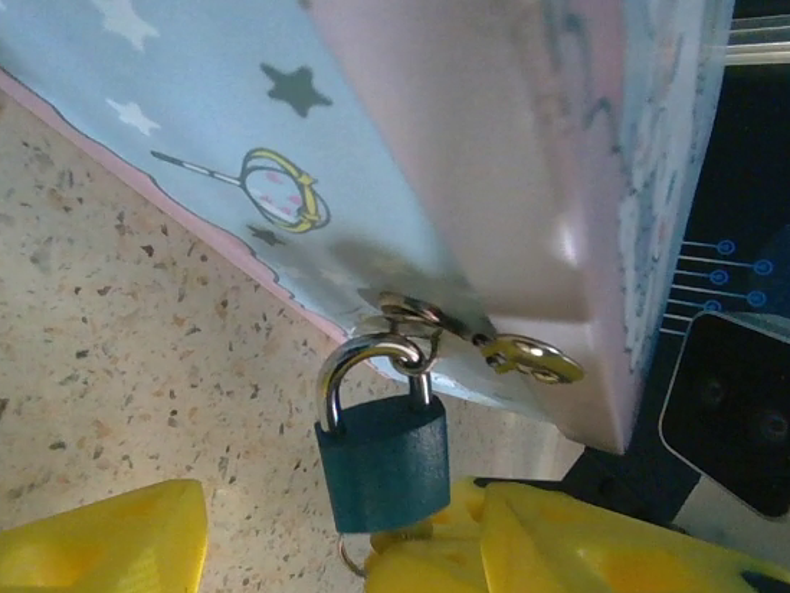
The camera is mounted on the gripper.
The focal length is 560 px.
**Question:** how far sideways is the small dark padlock at (x=384, y=445) from the tool tip
Use a full sentence.
**Answer:** The arm's lateral step to align the jaws with the small dark padlock at (x=384, y=445) is 0.3 in right.

**Question:** Depth reading at the small dark padlock at (x=384, y=445)? Use a full sentence.
**Answer:** The small dark padlock at (x=384, y=445) has a depth from the camera of 3.8 in.

**Question:** vertical distance from gripper axis to the small dark padlock at (x=384, y=445) (gripper frame)? Use a full sentence.
**Answer:** In the wrist camera image, the vertical offset of the small dark padlock at (x=384, y=445) from the gripper's pointing line is 0.3 in up.

